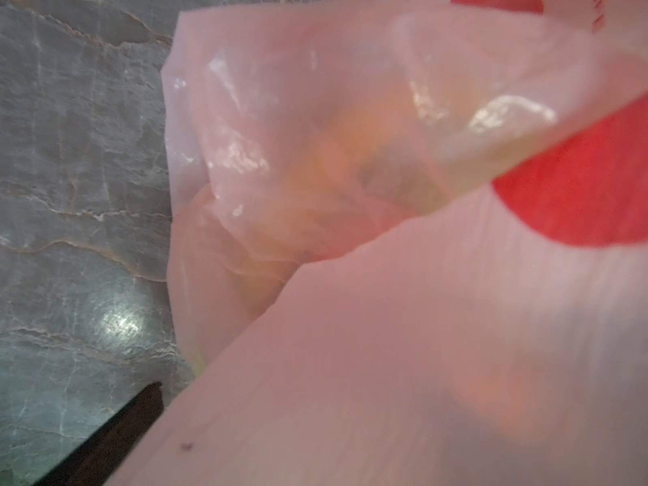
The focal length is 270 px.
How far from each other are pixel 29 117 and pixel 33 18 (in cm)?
4.1

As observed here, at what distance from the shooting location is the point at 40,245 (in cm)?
11.4

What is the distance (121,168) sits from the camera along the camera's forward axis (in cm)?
12.3

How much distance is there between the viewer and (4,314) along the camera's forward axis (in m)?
0.111

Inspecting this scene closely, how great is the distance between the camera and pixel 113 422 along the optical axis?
7.1cm

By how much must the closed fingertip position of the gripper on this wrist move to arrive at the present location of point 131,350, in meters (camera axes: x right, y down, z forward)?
(-0.087, 0.000, 0.035)

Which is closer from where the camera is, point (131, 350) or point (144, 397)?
point (144, 397)

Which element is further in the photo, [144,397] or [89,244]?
[89,244]

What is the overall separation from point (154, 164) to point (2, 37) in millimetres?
78

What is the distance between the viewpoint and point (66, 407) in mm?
120

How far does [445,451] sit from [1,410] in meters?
0.187

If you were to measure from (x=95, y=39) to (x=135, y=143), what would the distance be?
1.86 inches

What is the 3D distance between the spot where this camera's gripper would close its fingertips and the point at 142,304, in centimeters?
9.1

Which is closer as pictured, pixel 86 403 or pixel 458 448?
pixel 458 448

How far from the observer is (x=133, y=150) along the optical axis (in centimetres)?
12.5

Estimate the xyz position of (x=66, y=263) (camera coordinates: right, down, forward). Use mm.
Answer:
(-123, 9, 118)

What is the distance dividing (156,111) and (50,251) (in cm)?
8.0

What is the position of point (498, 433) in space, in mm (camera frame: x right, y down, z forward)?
(58, 60, 99)

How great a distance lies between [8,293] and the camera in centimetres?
11.1

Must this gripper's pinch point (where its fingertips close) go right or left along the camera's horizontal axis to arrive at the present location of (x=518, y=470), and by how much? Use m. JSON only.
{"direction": "right", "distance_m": 0.053}

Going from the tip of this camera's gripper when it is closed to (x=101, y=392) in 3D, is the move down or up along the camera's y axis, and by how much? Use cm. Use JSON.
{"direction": "down", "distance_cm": 1.9}

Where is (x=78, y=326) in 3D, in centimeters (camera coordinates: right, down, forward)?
(-11.9, 3.8, 12.0)

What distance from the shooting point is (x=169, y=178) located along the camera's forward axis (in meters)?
0.130

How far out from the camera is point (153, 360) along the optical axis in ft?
0.434
